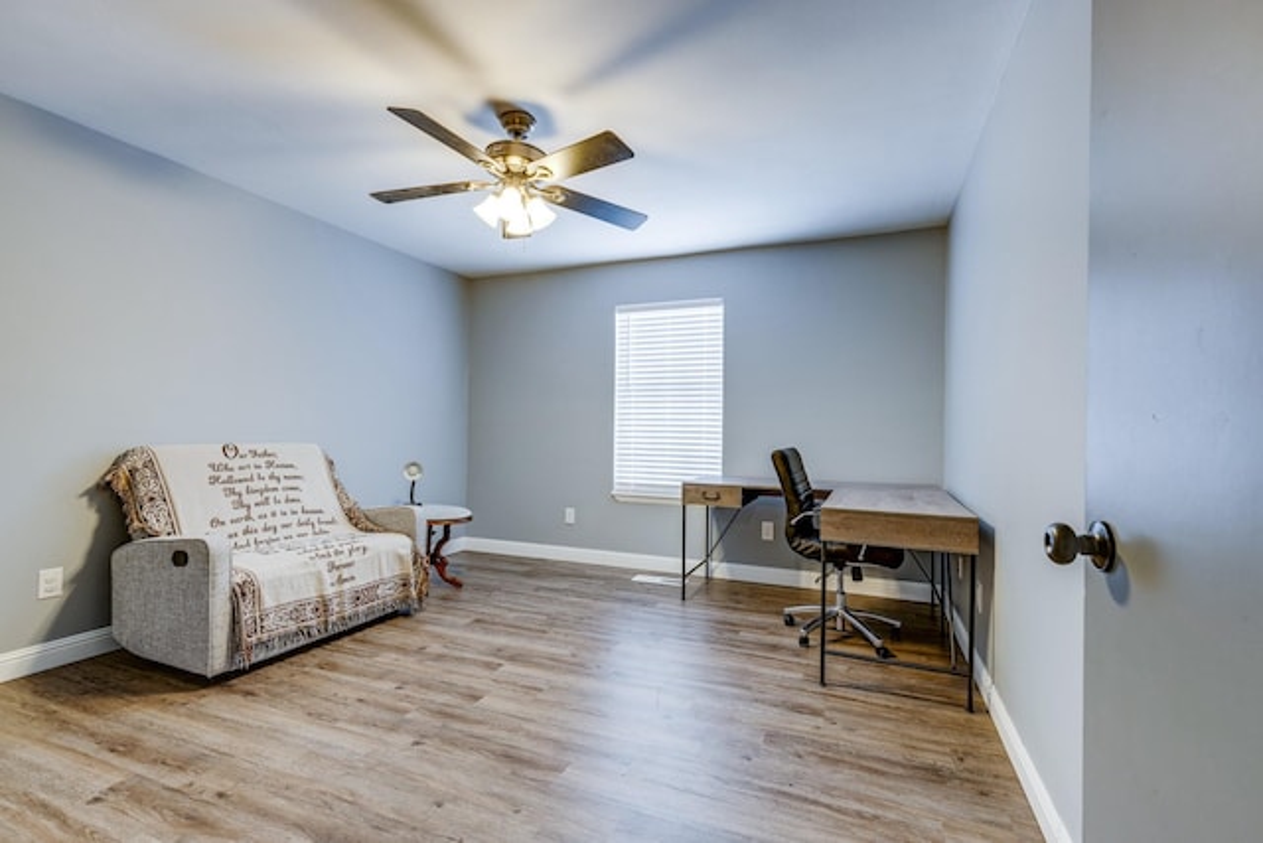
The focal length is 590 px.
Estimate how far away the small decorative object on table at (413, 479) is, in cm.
430.1
